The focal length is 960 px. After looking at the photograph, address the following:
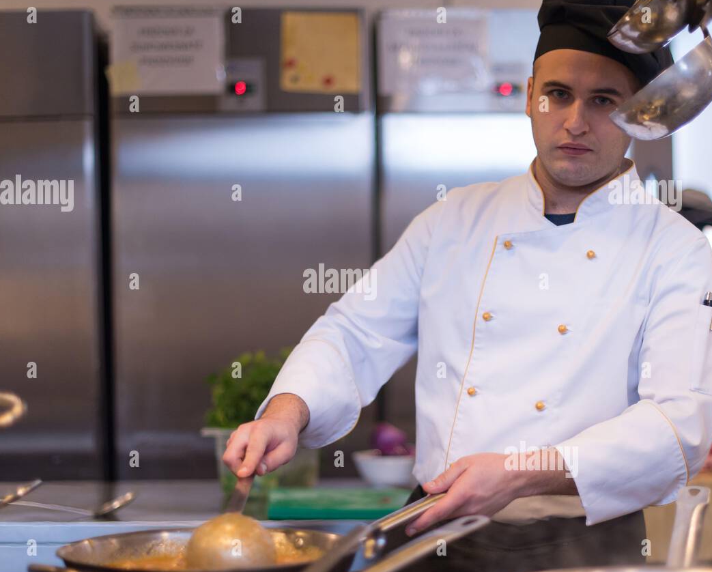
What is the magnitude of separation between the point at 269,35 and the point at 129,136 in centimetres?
48

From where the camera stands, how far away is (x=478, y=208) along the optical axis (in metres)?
1.49

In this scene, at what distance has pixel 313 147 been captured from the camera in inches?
107

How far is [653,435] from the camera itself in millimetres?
1105

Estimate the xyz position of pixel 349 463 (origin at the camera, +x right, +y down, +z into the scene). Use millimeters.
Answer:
(-17, 453, 2437)

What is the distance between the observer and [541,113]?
52.3 inches

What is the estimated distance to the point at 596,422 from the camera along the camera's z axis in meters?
1.29

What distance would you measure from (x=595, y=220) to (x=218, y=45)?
5.24 feet

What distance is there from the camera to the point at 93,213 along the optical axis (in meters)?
2.65

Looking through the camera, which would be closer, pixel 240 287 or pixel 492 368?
pixel 492 368

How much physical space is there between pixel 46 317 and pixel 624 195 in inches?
65.9

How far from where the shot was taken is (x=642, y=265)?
130 cm

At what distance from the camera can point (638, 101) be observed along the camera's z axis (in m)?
1.18

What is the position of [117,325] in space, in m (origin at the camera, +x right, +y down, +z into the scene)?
(-0.66, 0.11, 2.67)

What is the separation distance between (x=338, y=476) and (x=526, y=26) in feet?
3.84

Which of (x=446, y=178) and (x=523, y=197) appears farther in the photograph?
(x=446, y=178)

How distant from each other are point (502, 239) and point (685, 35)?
380mm

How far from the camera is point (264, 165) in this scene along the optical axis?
2.72 m

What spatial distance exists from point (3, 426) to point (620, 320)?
132 centimetres

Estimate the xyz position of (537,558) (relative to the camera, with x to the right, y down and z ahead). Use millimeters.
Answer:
(242, 363, 1273)

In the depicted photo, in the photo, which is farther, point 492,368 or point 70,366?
point 70,366
